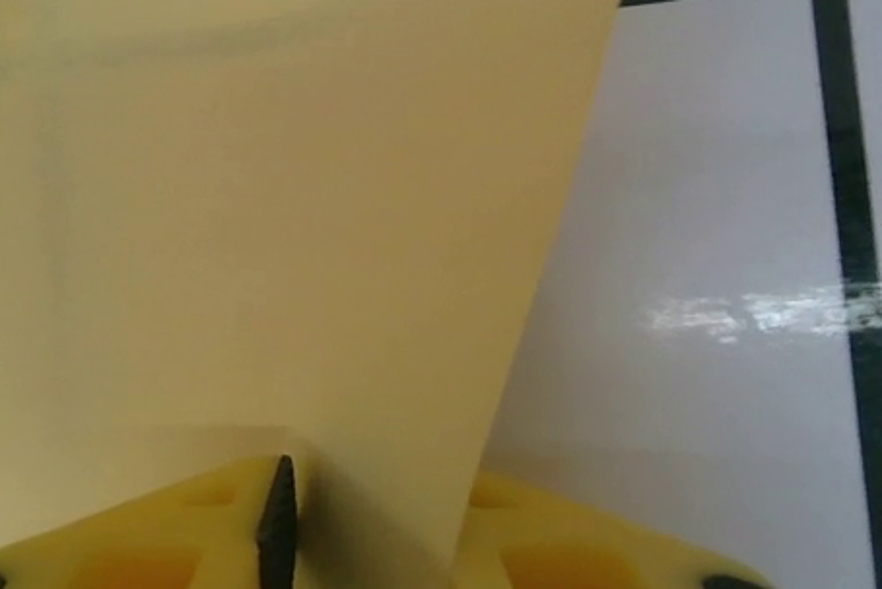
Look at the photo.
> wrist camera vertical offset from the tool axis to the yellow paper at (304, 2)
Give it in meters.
Up by 0.052 meters
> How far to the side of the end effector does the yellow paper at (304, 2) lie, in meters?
Left by 0.007 meters
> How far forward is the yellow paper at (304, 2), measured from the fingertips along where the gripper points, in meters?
0.034 meters
